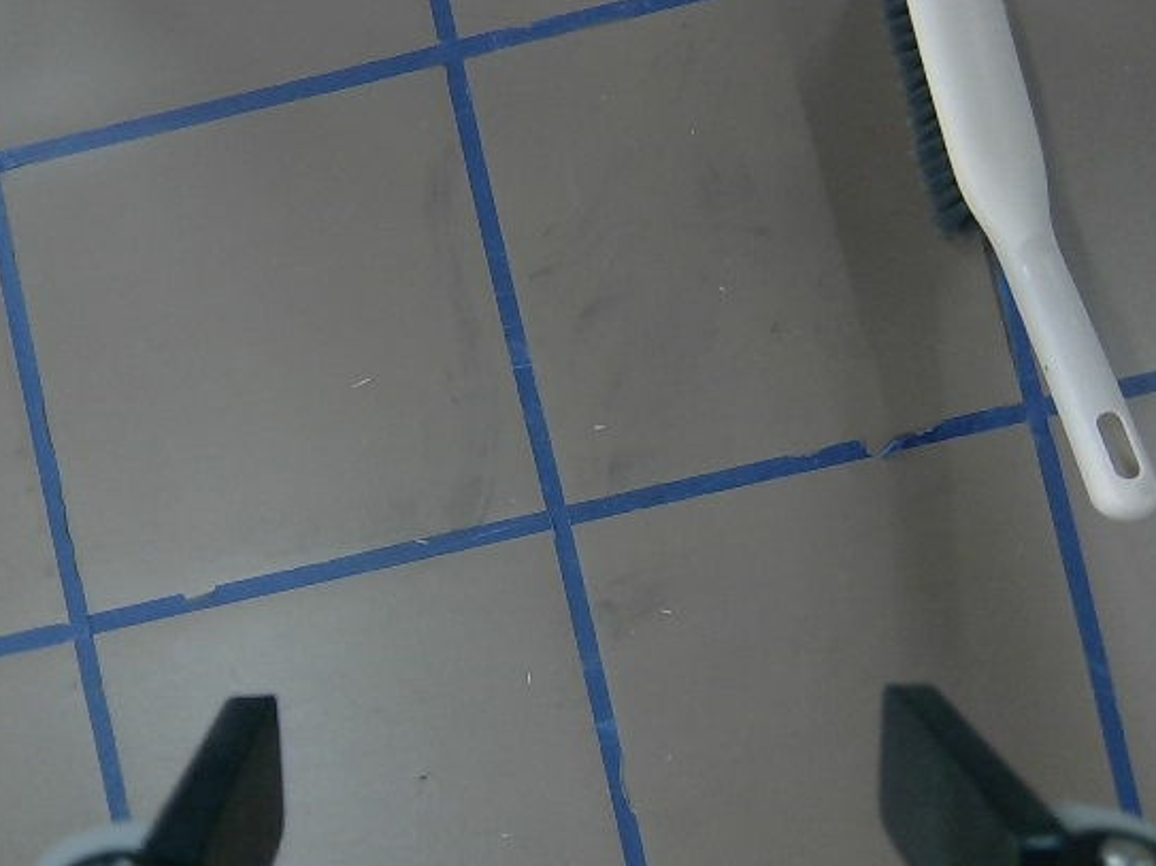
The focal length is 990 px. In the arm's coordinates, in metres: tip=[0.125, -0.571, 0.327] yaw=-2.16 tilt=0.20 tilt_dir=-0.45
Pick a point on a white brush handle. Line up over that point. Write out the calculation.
White brush handle: pixel (1105, 445)
Where the gripper would land: (555, 539)
Offset right in the picture ≈ 0.227 m
Offset up in the picture ≈ 0.041 m
Picture right, in the arm's axes = (cos(yaw), sin(yaw)) = (cos(-2.16), sin(-2.16)) = (-0.556, -0.831)
Picture up, in the arm's axes = (-sin(yaw), cos(yaw)) = (0.831, -0.556)
Move = offset right × picture right + offset up × picture up = 0.227 × (-0.556, -0.831) + 0.041 × (0.831, -0.556) = (-0.092, -0.211) m
New position = tip + move = (0.125, -0.571) + (-0.092, -0.211) = (0.033, -0.782) m
Length of the move = √((-0.092)² + (-0.211)²) = 0.230 m
Lined up before the move (within 0.02 m)? 0.230 ≥ 0.02, so no
